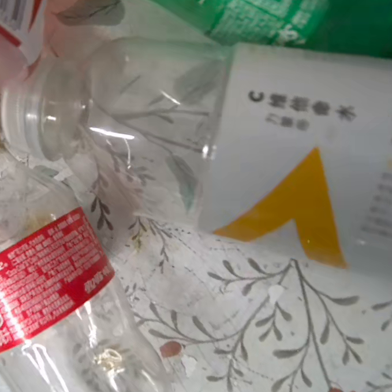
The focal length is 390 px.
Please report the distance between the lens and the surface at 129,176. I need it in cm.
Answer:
18.7 cm.
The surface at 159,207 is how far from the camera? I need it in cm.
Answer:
Roughly 18.9 cm.
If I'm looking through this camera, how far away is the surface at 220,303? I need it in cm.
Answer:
Roughly 19.5 cm from the viewpoint.
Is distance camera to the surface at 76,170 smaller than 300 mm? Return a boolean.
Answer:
True
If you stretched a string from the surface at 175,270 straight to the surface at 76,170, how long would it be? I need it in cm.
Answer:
About 6.6 cm apart.
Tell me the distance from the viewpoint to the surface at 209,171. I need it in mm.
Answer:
I'd say 127 mm.
